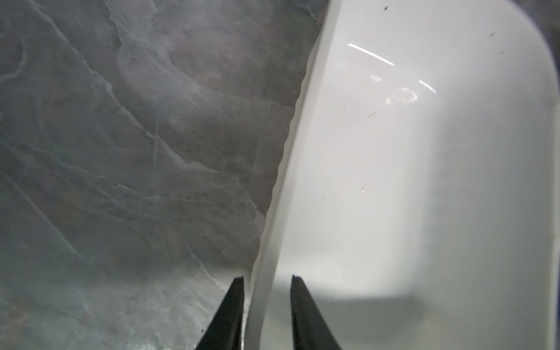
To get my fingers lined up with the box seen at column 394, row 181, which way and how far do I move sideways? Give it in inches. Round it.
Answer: Right by 4 inches.
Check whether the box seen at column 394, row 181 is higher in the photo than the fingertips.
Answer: Yes.
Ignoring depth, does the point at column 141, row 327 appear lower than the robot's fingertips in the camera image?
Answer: Yes.
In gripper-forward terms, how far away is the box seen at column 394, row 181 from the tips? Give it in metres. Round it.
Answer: Around 0.08 metres.
